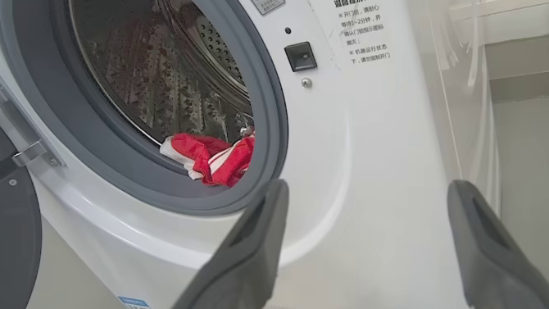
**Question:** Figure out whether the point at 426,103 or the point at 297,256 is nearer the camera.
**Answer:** point at 426,103

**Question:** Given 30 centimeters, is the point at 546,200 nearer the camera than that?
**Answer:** no

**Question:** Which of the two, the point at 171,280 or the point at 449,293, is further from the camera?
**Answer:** point at 171,280

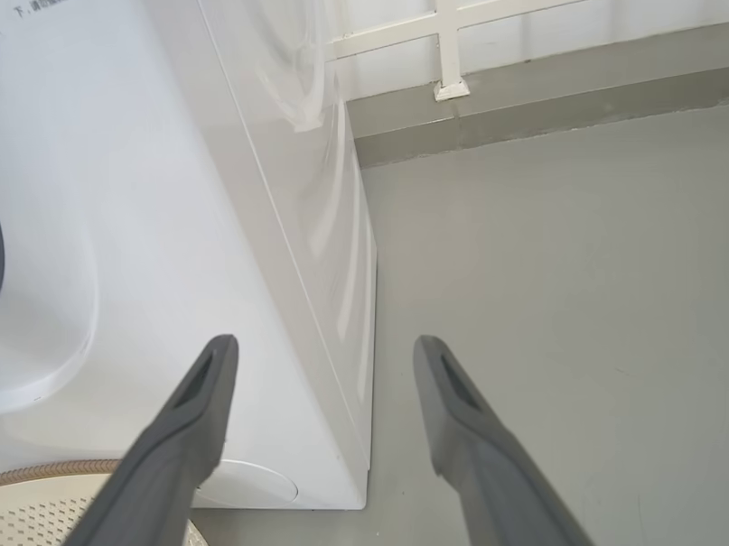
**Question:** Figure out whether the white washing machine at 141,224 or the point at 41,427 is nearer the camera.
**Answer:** white washing machine at 141,224

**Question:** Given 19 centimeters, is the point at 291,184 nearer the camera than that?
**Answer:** no

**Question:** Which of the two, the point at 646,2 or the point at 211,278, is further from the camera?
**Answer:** point at 646,2

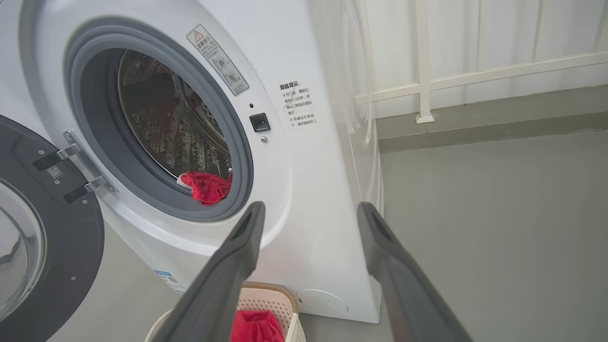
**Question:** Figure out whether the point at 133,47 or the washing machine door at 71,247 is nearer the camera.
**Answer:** point at 133,47

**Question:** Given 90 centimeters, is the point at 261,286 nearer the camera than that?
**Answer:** yes

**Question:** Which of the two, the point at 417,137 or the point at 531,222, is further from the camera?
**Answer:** point at 417,137

